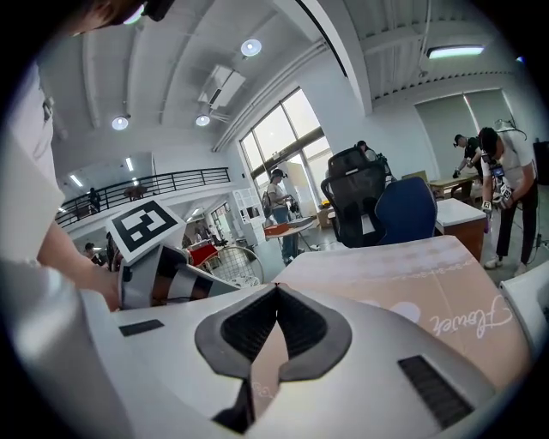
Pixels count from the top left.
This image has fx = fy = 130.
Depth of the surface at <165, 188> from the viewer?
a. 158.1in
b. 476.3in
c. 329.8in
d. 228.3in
a. 158.1in
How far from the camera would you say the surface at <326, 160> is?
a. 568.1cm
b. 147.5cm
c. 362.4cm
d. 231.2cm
c. 362.4cm
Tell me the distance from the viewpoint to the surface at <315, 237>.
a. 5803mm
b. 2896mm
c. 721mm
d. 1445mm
b. 2896mm
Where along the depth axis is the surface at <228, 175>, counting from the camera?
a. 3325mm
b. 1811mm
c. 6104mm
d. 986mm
c. 6104mm
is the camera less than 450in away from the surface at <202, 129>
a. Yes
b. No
a. Yes
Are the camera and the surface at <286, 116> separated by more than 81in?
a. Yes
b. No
a. Yes
